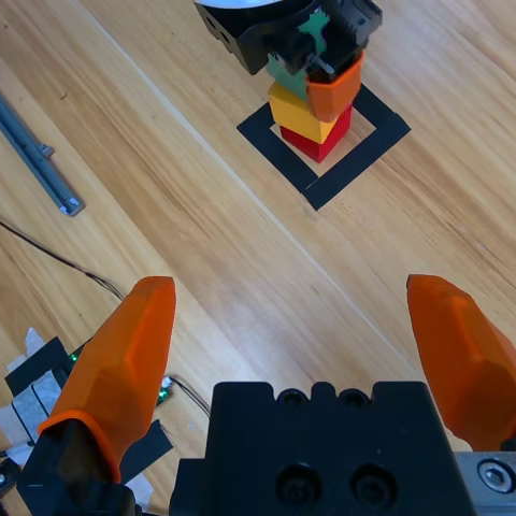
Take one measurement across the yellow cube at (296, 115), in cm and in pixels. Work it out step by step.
Real span ≈ 4.7 cm
Edge pixels: (268, 97), (327, 135)
Span in the image = √((327 − 268)² + (135 − 97)²) = 70 px
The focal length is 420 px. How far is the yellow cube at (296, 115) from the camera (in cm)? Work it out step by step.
Depth = focal length × real span ÷ span in the image = 420 × 4.7 ÷ 70 = 28.2 cm
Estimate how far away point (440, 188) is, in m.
0.33
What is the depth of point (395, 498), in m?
0.06
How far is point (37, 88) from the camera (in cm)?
38.9
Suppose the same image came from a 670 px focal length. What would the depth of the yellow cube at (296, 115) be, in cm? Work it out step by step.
Depth = focal length × real span ÷ span in the image = 670 × 4.7 ÷ 70 = 45.0 cm
